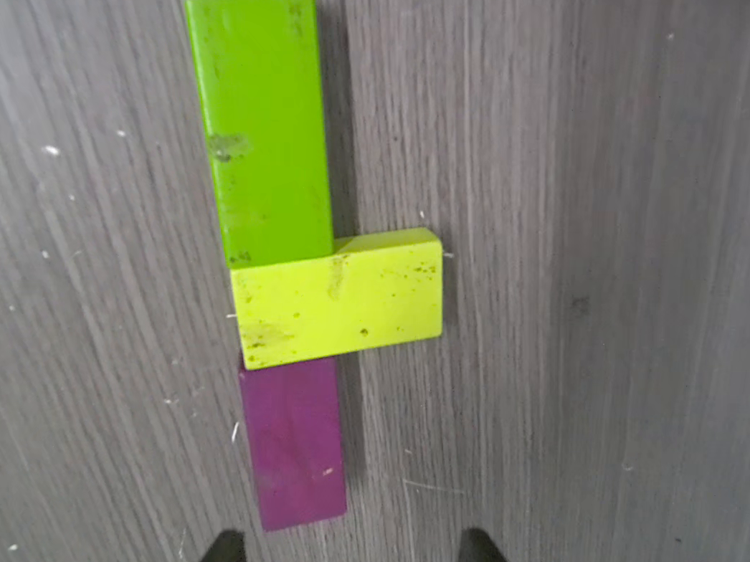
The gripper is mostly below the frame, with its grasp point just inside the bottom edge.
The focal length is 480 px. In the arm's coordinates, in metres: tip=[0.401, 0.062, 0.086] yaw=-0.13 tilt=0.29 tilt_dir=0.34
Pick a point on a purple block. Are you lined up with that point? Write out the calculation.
Purple block: pixel (293, 444)
Spot straight below the gripper: (319, 392)
Error right in the picture: about -0.008 m
Error up in the picture: about -0.015 m
Picture right, in the arm's axes = (cos(yaw), sin(yaw)) = (cos(-0.13), sin(-0.13)) = (0.992, -0.130)
Picture up, in the arm's axes = (-sin(yaw), cos(yaw)) = (0.130, 0.992)
Move = error right * picture right + error up * picture up = -0.008 * (0.992, -0.130) + (-0.015) * (0.130, 0.992) = (-0.010, -0.014) m
New position = tip + move = (0.401, 0.062) + (-0.010, -0.014) = (0.391, 0.048) m
Length of the move = sqrt((-0.010)^2 + (-0.014)^2) = 0.017 m
Lined up (within 0.02 m)? 0.017 < 0.02, so yes
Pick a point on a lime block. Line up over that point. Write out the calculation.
Lime block: pixel (338, 298)
Spot straight below the gripper: (319, 392)
Error right in the picture: about 0.006 m
Error up in the picture: about 0.030 m
Picture right, in the arm's axes = (cos(yaw), sin(yaw)) = (cos(-0.13), sin(-0.13)) = (0.992, -0.130)
Picture up, in the arm's axes = (-sin(yaw), cos(yaw)) = (0.130, 0.992)
Move = error right * picture right + error up * picture up = 0.006 * (0.992, -0.130) + 0.030 * (0.130, 0.992) = (0.010, 0.029) m
New position = tip + move = (0.401, 0.062) + (0.010, 0.029) = (0.411, 0.091) m
Length of the move = sqrt(0.010^2 + 0.029^2) = 0.031 m
Already lined up (within 0.02 m)? 0.031 >= 0.02, so no
